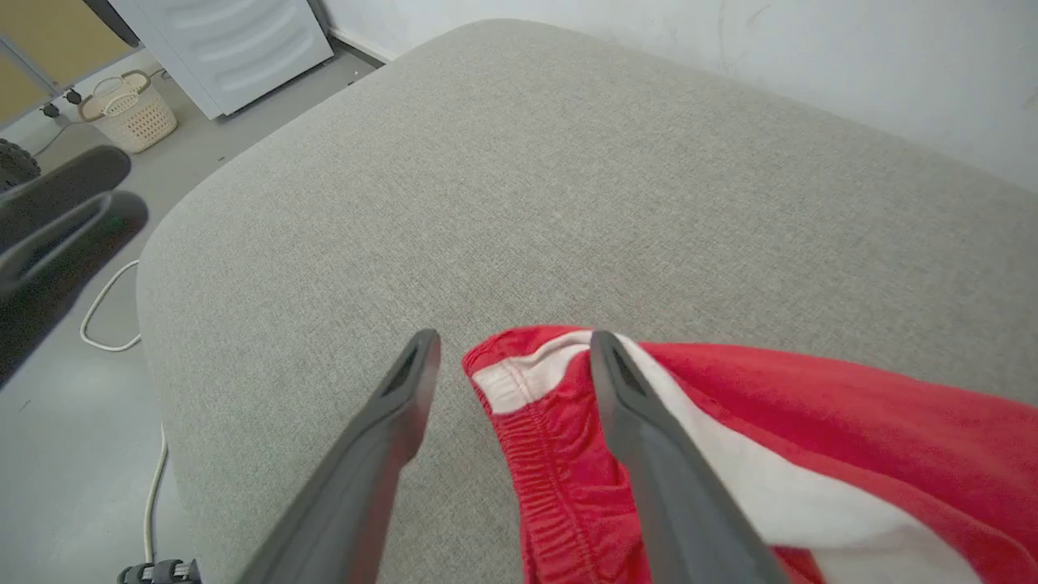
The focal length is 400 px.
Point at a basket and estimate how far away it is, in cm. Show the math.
Pixel: (127, 112)
Endpoints: (100, 131), (157, 91)
Size in pixels = √((157 − 100)² + (131 − 91)²) = 70 px
True size ≈ 21.9 cm
Distance from the camera = focal length × true size ÷ size in pixels = 400 × 21.9 ÷ 70 = 125.1 cm
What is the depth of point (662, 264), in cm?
20.4
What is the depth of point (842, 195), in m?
0.210
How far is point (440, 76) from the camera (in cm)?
38.8
